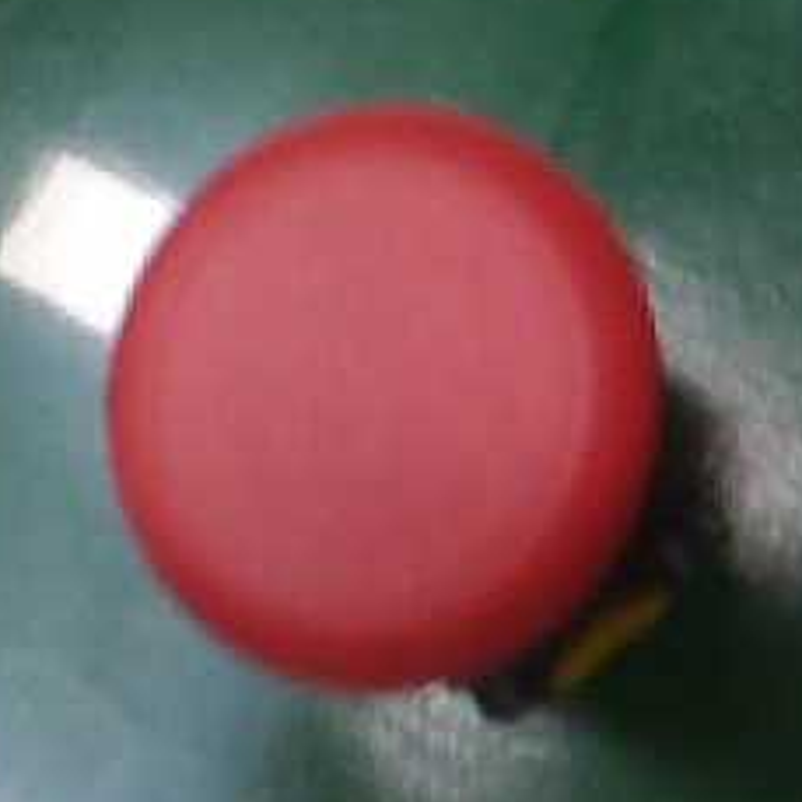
Width of the red button greater than 6 cm? Return a boolean.
False

